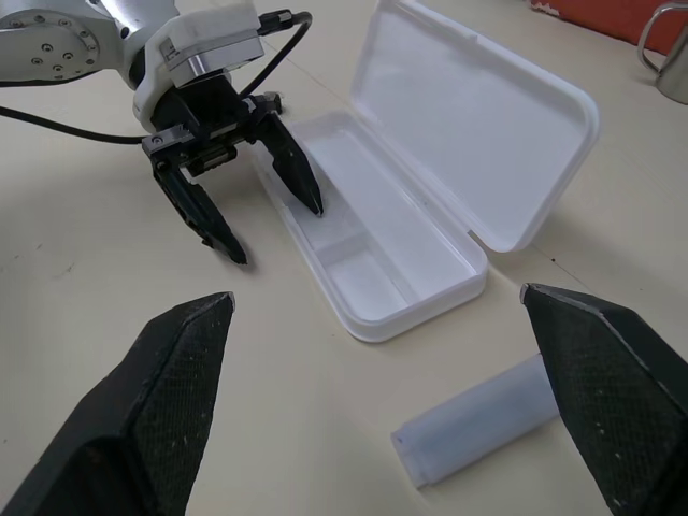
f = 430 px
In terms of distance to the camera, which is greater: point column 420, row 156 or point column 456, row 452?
point column 420, row 156
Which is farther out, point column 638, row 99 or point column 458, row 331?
point column 638, row 99
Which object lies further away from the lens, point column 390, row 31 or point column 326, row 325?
point column 390, row 31
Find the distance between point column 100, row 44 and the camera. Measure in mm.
255
